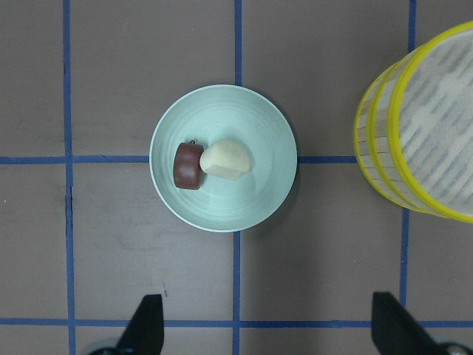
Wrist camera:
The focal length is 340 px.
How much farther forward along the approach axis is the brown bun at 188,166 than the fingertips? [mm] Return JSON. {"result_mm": 294}
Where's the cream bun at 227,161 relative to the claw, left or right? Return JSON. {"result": "left"}
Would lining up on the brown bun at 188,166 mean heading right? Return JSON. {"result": false}
